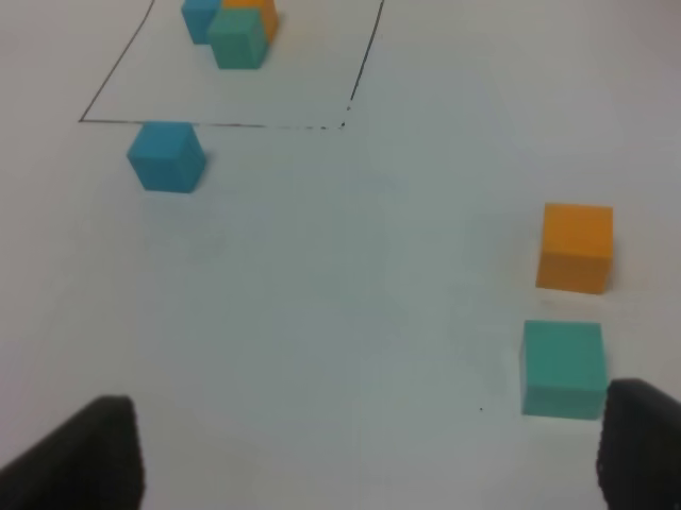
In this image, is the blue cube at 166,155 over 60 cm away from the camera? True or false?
false
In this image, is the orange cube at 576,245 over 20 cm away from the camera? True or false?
true
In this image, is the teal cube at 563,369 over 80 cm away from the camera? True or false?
false
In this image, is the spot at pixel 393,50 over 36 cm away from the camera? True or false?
true
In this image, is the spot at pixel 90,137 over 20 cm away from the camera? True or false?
true
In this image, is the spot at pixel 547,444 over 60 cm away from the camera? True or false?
false
